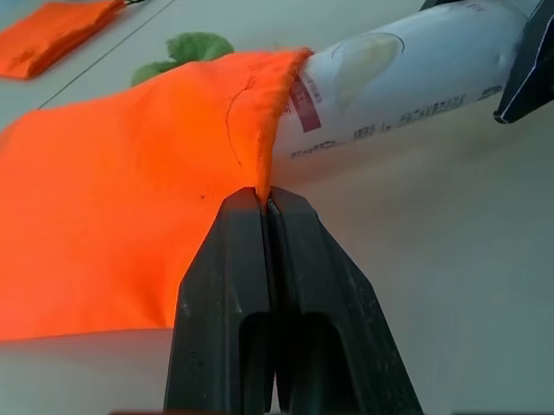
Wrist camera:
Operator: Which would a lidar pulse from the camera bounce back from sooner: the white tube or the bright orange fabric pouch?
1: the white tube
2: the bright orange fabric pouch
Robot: 1: the white tube
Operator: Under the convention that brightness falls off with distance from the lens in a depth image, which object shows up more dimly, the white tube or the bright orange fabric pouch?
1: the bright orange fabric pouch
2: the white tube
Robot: 1: the bright orange fabric pouch
